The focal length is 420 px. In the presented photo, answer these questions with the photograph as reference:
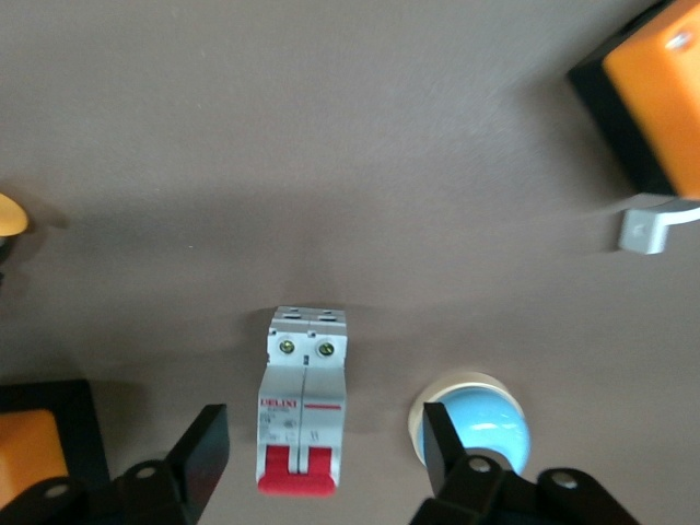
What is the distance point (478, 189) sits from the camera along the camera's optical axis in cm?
21.5

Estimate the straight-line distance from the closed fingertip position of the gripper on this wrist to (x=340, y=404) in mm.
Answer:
11

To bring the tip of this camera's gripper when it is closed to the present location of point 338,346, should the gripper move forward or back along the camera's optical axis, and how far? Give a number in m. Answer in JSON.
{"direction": "forward", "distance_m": 0.025}

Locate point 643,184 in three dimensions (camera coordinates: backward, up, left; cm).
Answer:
(-20.1, 3.8, -13.9)

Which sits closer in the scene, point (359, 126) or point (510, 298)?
point (359, 126)

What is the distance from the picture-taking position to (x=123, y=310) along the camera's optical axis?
22.2 centimetres

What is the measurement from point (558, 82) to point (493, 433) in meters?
0.17

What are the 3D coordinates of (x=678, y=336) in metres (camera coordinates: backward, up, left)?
(-0.239, -0.041, -0.186)

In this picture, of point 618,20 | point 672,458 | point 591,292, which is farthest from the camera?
point 672,458

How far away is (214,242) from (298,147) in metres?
0.06

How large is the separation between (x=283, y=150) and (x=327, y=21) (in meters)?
0.06

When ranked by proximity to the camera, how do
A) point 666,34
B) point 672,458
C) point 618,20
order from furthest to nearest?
point 672,458, point 618,20, point 666,34

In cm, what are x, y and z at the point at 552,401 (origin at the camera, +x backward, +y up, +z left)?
(-24.5, -8.0, -11.7)

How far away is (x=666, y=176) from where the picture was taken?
17.9 cm

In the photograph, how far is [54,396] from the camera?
216 millimetres

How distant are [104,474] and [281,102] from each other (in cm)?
22.8

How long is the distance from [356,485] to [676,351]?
0.20 meters

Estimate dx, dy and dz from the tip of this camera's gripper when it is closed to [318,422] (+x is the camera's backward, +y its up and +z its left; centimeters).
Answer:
(-0.8, -0.5, 0.3)

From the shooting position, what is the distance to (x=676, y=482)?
0.26 m

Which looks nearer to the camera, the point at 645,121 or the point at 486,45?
the point at 645,121

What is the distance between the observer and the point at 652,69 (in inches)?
6.14

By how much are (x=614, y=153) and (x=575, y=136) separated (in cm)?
2.2

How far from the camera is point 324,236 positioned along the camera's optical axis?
21.8 centimetres

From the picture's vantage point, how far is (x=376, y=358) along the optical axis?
0.768 ft

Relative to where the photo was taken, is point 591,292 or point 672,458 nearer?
point 591,292

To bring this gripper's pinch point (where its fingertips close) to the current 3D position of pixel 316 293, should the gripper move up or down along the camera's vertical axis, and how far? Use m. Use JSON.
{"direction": "up", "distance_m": 0.044}

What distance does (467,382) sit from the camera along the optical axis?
9.19 inches
